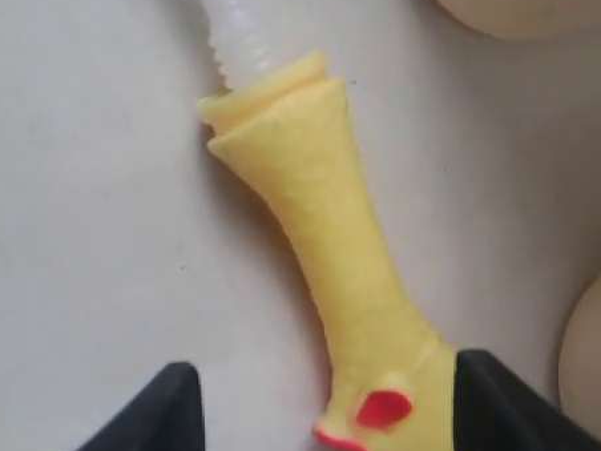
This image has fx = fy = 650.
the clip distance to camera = not in the image
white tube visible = yes
